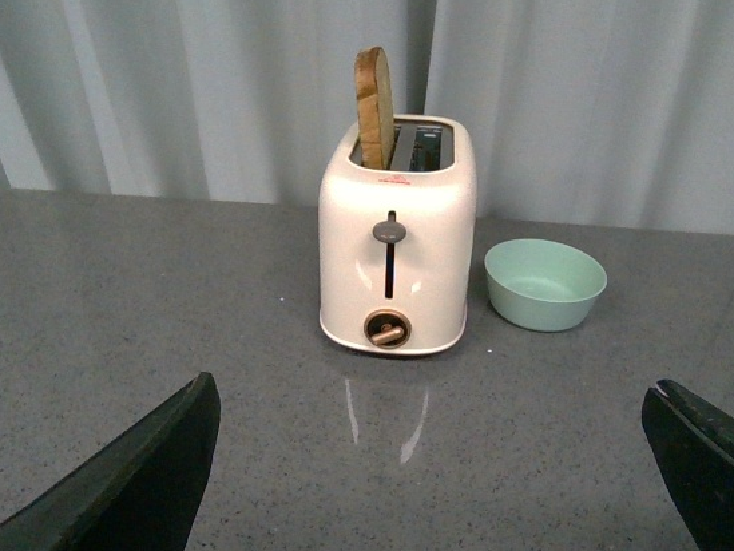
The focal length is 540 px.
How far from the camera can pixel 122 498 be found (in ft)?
0.229

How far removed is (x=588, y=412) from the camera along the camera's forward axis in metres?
0.425

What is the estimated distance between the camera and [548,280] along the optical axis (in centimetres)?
58.2

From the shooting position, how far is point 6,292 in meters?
0.574

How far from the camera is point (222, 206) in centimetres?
77.0

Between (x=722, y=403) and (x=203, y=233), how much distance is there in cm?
59.5

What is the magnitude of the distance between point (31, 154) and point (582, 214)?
2.566 feet

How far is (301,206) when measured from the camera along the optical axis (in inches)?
30.43

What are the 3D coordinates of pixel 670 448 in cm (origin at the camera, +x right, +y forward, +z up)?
(5.3, 9.0, -3.0)

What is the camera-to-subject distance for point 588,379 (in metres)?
0.459

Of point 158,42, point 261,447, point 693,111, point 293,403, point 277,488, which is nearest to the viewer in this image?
point 277,488

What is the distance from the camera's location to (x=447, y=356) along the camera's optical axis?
19.07 inches

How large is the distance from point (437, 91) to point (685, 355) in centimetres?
39.4

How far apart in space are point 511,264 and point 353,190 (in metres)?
0.253

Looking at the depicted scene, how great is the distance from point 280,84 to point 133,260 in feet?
0.947

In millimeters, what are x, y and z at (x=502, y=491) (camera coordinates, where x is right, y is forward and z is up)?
(93, 361, -148)

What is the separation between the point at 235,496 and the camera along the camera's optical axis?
35.6cm

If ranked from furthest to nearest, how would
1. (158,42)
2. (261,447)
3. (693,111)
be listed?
(158,42) → (693,111) → (261,447)

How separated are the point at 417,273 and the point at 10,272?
48.6 centimetres

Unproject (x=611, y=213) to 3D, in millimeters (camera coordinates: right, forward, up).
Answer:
(336, 724, 85)

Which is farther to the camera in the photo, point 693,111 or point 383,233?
point 693,111
